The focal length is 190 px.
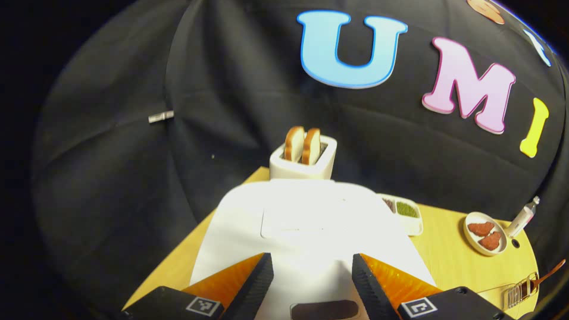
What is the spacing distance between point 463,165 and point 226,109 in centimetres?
85.1

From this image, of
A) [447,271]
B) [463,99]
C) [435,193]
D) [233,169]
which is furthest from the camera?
[233,169]

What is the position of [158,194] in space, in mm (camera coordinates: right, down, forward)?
(-532, 143, 650)

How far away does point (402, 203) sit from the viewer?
18.71 inches

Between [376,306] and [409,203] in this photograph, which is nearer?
[376,306]

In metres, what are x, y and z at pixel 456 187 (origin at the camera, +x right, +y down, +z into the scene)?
(0.602, 0.092, 0.461)

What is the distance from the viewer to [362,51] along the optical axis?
427 mm

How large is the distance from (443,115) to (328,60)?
38.8cm

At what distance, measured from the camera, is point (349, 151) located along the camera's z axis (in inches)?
22.23

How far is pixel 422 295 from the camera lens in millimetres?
58

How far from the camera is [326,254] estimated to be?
16.8cm

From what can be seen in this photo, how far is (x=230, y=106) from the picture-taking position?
62.7cm

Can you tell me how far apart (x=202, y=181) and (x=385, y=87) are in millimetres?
782

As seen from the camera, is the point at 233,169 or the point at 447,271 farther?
the point at 233,169

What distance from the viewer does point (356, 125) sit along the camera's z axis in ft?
1.72

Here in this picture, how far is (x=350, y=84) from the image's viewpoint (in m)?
0.48

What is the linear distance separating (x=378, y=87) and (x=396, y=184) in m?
0.36

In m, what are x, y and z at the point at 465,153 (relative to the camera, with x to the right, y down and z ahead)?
(0.579, -0.044, 0.406)

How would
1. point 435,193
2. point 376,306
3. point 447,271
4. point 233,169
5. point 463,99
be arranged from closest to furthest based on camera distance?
point 376,306 < point 447,271 < point 463,99 < point 435,193 < point 233,169

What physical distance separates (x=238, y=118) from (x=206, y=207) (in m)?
0.48

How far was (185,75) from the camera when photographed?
582 millimetres

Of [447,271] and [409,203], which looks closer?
[447,271]
